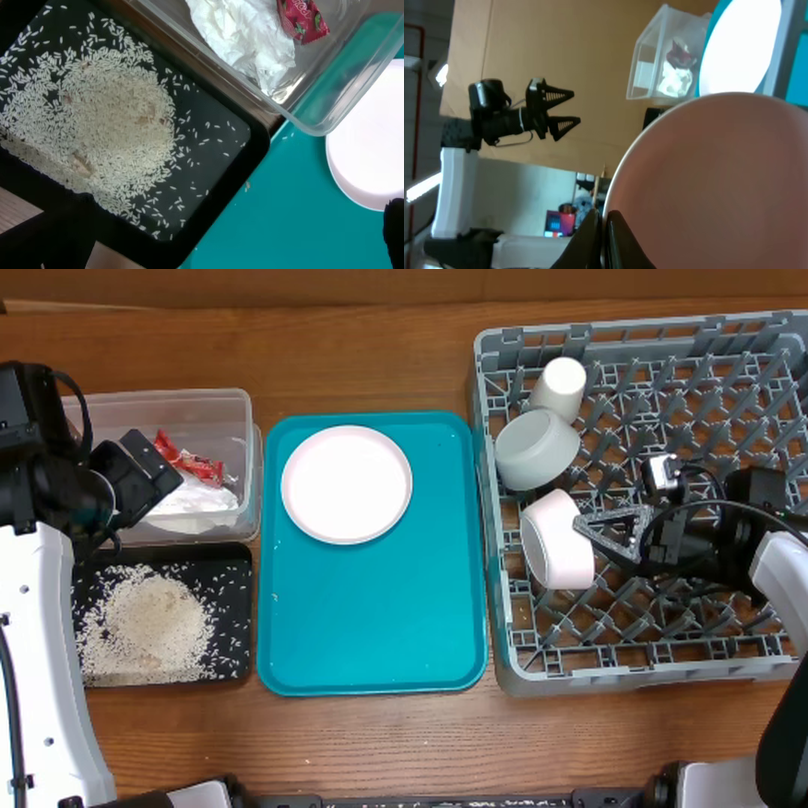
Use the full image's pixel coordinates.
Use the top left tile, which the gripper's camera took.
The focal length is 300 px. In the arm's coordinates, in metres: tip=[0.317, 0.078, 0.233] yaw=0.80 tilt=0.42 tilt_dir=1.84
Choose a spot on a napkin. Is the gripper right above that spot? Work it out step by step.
Napkin: pixel (222, 1)
Spot straight below the gripper: (193, 113)
Offset right in the picture ≈ 0.026 m
Offset up in the picture ≈ 0.113 m
Picture right, in the arm's axes = (cos(yaw), sin(yaw)) = (cos(0.80), sin(0.80)) = (0.697, 0.717)
Picture up, in the arm's axes = (-sin(yaw), cos(yaw)) = (-0.717, 0.697)
Move = offset right × picture right + offset up × picture up = 0.026 × (0.697, 0.717) + 0.113 × (-0.717, 0.697) = (-0.063, 0.097) m
New position = tip + move = (0.317, 0.078) + (-0.063, 0.097) = (0.254, 0.175) m
Length of the move = √((-0.063)² + 0.097²) = 0.116 m
Lined up (within 0.02 m)? 0.116 ≥ 0.02, so no
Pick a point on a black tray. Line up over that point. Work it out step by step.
Black tray: pixel (222, 137)
Spot straight below the gripper: (193, 113)
Offset right in the picture ≈ 0.033 m
Offset up in the picture ≈ -0.027 m
Picture right, in the arm's axes = (cos(yaw), sin(yaw)) = (cos(0.80), sin(0.80)) = (0.697, 0.717)
Picture up, in the arm's axes = (-sin(yaw), cos(yaw)) = (-0.717, 0.697)
Move = offset right × picture right + offset up × picture up = 0.033 × (0.697, 0.717) + (-0.027) × (-0.717, 0.697) = (0.042, 0.005) m
New position = tip + move = (0.317, 0.078) + (0.042, 0.005) = (0.359, 0.083) m
Length of the move = √(0.042² + 0.005²) = 0.042 m
Lined up before the move (within 0.02 m)? 0.042 ≥ 0.02, so no
